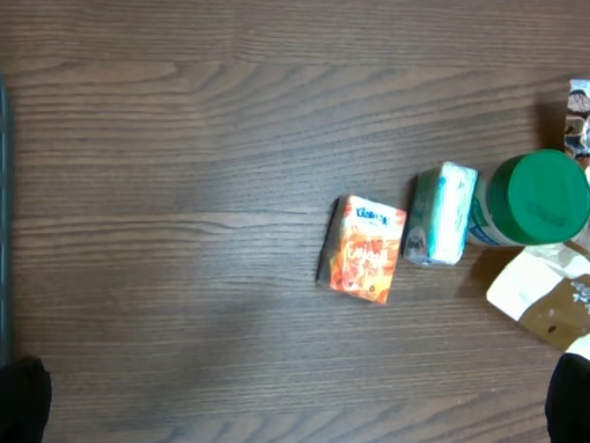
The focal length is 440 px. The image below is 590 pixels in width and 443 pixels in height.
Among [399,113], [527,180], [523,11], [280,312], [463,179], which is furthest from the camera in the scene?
[523,11]

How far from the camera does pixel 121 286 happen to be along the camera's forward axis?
13.01 inches

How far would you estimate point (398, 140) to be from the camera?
1.248ft

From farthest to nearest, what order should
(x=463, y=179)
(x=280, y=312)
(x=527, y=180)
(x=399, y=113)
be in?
(x=399, y=113) > (x=280, y=312) > (x=463, y=179) > (x=527, y=180)

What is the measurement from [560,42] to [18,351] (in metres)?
0.534

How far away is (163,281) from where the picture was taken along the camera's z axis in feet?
1.104

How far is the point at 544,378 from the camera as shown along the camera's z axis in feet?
1.267

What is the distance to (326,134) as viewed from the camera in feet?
1.211

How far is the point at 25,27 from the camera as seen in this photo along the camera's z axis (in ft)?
1.093

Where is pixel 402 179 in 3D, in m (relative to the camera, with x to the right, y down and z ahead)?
(0.091, -0.036, 0.378)

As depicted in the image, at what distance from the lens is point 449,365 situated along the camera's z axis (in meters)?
0.372

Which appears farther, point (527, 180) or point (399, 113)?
point (399, 113)

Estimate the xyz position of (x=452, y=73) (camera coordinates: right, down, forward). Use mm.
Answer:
(140, -131, 395)

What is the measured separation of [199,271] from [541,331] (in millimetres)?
287

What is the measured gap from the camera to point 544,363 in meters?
0.387

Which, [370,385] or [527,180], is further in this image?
[370,385]

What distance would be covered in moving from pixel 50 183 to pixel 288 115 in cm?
19.3

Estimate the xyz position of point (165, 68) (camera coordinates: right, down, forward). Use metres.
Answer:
(-0.104, -0.122, 0.350)

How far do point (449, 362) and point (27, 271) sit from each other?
0.344 m

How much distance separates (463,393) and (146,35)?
0.394 metres

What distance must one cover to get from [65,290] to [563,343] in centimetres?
40.9

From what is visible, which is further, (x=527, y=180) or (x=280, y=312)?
(x=280, y=312)

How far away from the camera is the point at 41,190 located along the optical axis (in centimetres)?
32.5
